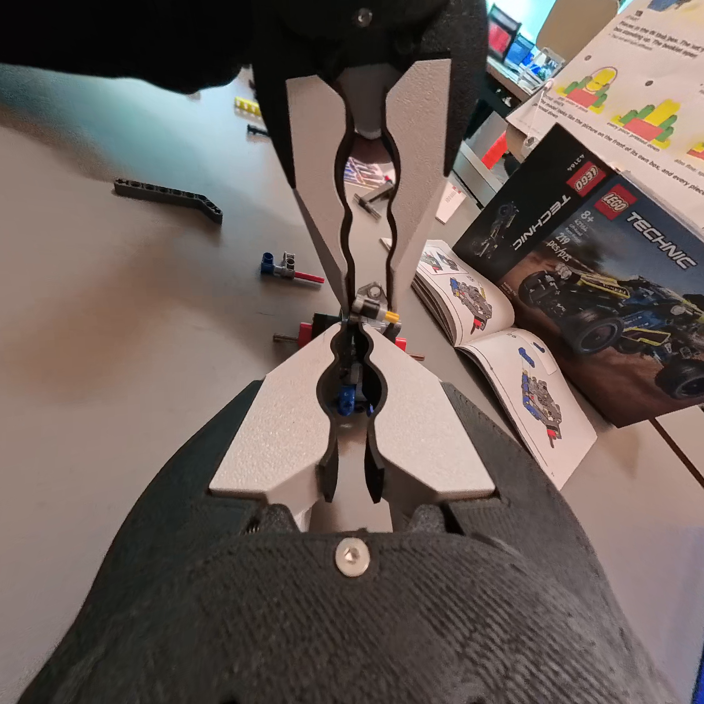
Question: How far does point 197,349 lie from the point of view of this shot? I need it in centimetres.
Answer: Roughly 16.5 cm.

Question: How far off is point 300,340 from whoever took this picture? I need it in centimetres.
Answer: Roughly 18.9 cm.

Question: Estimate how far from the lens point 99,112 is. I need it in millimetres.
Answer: Roughly 233 mm.

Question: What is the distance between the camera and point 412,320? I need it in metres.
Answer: Roughly 0.259 m.

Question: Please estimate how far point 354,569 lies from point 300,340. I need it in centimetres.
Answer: Roughly 14.7 cm.

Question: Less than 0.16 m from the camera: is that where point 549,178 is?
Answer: Nope.

